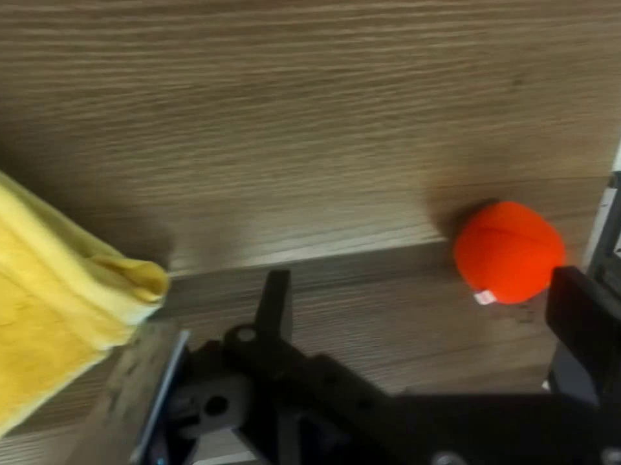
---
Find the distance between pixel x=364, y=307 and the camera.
about 28.4 cm
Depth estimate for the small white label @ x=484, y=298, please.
about 24.1 cm
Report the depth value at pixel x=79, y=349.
about 24.3 cm
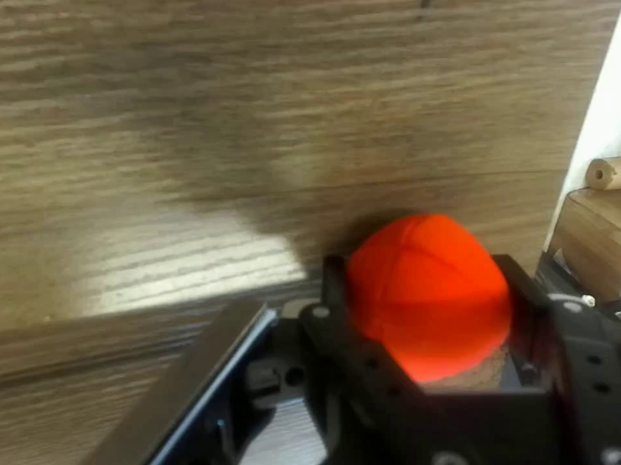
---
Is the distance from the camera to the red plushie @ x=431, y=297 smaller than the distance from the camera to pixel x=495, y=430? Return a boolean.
false
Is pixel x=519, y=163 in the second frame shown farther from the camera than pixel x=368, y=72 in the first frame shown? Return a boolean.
false
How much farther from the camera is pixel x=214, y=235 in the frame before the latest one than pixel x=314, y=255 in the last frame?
8.3 cm
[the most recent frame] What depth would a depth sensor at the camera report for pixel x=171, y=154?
about 13.0 cm
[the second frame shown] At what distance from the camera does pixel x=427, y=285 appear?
about 13.2 cm
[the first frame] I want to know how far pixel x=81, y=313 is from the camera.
about 23.4 cm
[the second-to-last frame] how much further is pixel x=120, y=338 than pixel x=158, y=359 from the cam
about 13.2 cm
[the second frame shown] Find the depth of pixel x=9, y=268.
about 13.8 cm
